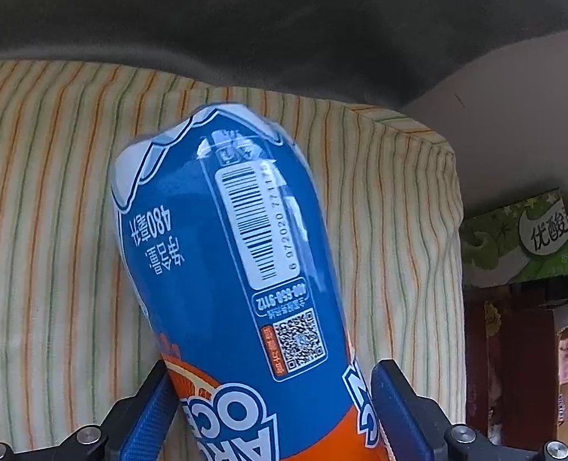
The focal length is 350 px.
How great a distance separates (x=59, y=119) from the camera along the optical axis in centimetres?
12.2

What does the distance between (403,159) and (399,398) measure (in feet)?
0.449

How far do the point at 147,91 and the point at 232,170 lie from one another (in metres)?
0.085

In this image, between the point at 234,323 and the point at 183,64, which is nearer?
the point at 234,323

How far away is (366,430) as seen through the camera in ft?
0.281

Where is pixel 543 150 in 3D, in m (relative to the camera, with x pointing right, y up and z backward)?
(0.282, 0.098, -0.297)

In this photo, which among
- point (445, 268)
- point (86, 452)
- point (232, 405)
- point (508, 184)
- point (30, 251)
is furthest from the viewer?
point (508, 184)

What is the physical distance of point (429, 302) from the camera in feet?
0.564

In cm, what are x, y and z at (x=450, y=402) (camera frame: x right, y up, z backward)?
(9.7, -9.5, -16.5)

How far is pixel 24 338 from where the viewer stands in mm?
99

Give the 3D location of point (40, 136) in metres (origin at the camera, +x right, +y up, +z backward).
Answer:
(-0.103, 0.044, -0.118)

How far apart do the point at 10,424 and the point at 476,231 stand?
575 mm

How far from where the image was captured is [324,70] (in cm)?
21.6

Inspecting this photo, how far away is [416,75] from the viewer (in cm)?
22.4

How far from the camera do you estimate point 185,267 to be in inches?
3.23

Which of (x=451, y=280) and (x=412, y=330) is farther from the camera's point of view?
(x=451, y=280)

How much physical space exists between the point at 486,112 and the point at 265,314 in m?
0.285

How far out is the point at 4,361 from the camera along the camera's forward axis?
3.62 inches

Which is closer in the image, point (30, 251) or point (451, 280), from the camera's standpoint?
point (30, 251)

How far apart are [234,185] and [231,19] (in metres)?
0.144

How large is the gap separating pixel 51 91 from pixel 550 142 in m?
0.415

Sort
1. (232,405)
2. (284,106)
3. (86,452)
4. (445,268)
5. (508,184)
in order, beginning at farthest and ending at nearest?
(508,184)
(445,268)
(284,106)
(232,405)
(86,452)

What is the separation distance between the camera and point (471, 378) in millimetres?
455
